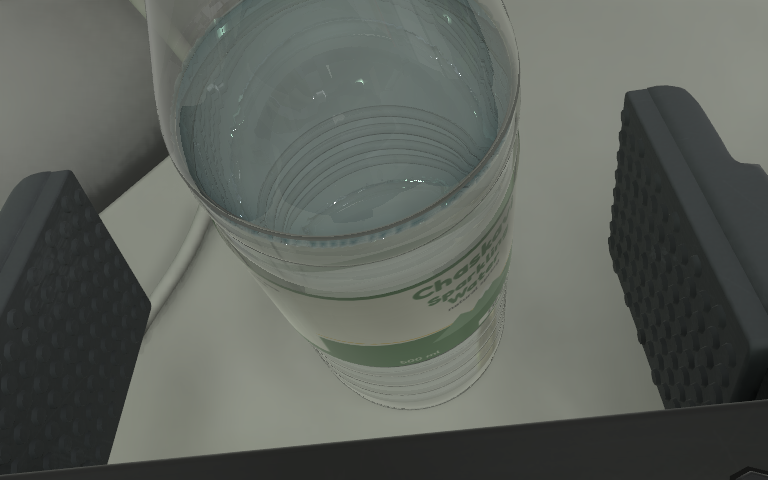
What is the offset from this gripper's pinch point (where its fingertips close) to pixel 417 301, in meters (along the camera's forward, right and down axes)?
(0.004, 0.012, 0.017)

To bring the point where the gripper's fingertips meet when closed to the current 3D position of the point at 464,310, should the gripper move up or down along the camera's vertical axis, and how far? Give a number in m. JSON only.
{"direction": "down", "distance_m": 0.021}

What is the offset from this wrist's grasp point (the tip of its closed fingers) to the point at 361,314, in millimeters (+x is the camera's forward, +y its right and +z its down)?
(5, 1, 20)

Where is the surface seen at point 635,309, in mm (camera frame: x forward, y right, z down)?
(121, 44, 12)

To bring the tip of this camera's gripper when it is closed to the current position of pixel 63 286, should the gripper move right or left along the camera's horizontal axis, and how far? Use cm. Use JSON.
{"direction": "left", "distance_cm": 4.8}

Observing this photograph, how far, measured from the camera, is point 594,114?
268 millimetres

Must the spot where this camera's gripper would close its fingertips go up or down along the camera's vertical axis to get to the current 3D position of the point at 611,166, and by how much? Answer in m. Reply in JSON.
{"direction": "up", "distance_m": 0.022}

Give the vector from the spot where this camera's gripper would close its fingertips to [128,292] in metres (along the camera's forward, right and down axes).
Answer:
(0.006, -0.045, 0.016)

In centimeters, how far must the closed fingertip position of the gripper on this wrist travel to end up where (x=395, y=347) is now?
4.0

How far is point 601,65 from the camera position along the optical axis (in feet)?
0.908

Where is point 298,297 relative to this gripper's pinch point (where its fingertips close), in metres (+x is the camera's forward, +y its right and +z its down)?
(0.003, -0.011, 0.016)

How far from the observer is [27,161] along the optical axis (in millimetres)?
255

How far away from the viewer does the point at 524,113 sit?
0.272m

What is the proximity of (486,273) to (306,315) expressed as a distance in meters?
0.039

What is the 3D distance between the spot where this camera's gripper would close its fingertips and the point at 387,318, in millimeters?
23

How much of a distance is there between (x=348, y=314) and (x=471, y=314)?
1.41 inches

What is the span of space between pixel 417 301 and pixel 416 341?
0.079ft

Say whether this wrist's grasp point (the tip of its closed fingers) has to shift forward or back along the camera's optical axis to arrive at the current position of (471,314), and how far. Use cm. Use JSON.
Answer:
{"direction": "forward", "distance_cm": 2.9}

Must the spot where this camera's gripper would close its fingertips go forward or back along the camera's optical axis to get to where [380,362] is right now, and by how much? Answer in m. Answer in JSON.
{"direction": "forward", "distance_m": 0.037}

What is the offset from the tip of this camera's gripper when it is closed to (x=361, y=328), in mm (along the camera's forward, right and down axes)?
(13, 0, 24)
